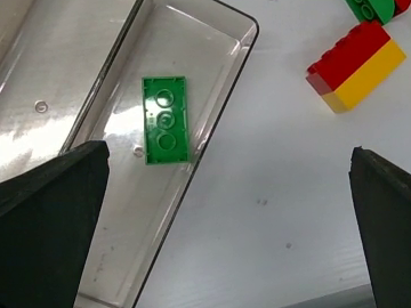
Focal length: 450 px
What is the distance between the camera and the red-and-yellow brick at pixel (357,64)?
Approx. 337mm.
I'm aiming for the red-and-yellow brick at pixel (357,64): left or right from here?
Right.
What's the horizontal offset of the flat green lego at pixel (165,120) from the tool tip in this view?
Left by 53mm.
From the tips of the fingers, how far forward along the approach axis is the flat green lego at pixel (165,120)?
Approx. 117mm.
